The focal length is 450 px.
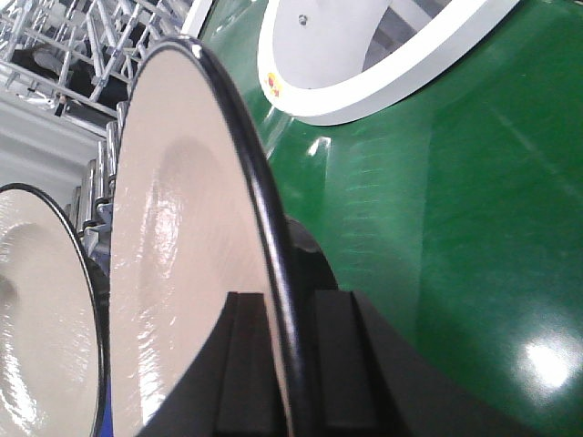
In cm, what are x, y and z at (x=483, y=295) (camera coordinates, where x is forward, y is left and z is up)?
(36.2, -15.4, -7.5)

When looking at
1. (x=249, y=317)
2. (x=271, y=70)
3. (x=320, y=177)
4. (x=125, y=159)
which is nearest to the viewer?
(x=249, y=317)

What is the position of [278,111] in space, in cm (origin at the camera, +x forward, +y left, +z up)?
(75.5, 2.2, 15.4)

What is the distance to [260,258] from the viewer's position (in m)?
0.10

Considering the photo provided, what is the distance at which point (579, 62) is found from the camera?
1.214ft

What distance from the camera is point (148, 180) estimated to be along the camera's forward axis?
0.23 meters

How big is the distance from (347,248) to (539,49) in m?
0.27

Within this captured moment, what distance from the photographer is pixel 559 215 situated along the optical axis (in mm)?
338

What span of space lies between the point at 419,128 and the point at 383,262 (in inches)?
5.89

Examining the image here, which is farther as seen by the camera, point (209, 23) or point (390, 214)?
point (209, 23)

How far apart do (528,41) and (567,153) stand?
5.02 inches

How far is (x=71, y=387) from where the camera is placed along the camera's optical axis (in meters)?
0.31

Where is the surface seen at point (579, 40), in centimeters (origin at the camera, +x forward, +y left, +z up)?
(37.7, -24.1, 13.6)

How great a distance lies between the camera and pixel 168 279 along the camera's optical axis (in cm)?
22.0

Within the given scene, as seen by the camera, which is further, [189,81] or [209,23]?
[209,23]

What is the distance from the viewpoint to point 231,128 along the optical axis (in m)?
0.12

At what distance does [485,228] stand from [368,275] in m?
0.13

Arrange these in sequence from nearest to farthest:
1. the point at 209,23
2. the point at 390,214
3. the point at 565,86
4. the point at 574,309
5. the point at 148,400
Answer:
the point at 148,400 < the point at 574,309 < the point at 565,86 < the point at 390,214 < the point at 209,23

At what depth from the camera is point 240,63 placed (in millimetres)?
966

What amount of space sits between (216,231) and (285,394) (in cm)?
10.1

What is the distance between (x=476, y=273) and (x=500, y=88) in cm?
17.7

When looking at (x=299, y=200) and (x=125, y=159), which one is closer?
(x=125, y=159)

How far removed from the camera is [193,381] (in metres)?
0.08
